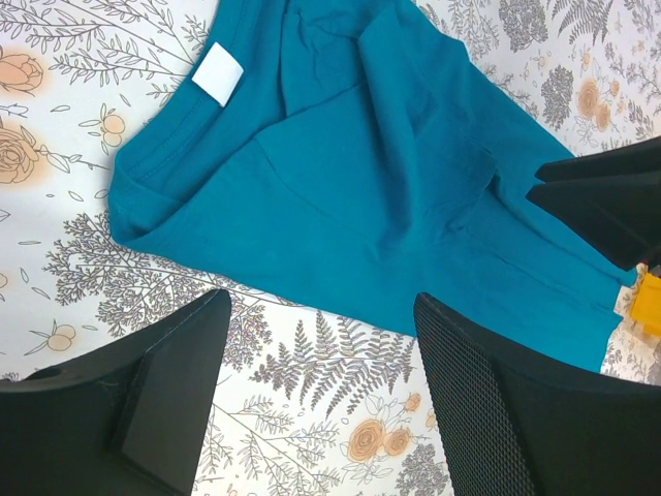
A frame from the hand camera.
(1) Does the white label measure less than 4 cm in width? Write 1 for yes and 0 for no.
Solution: 1
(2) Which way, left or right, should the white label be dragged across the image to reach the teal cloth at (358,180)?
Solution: right
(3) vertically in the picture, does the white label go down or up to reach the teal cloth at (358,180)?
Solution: down
